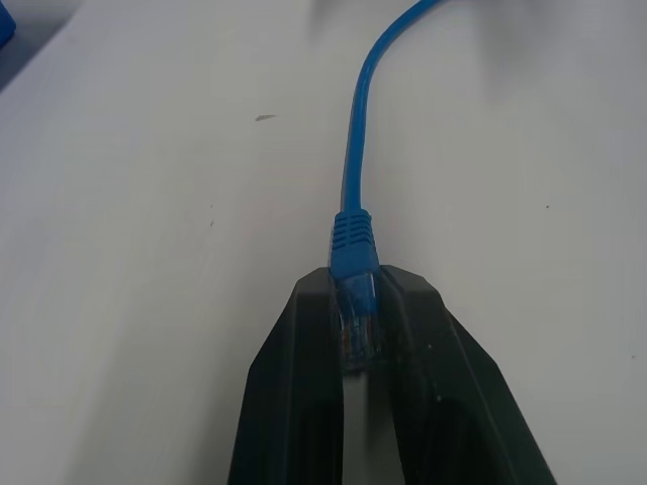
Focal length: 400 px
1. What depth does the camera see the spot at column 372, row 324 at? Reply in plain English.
The photo places the spot at column 372, row 324 at a depth of 0.084 m.
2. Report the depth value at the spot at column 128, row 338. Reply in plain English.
In this image, the depth of the spot at column 128, row 338 is roughly 0.102 m.
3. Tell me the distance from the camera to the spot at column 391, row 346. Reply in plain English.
The spot at column 391, row 346 sits 0.077 m from the camera.
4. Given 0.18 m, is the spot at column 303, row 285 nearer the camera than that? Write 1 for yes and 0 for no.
1
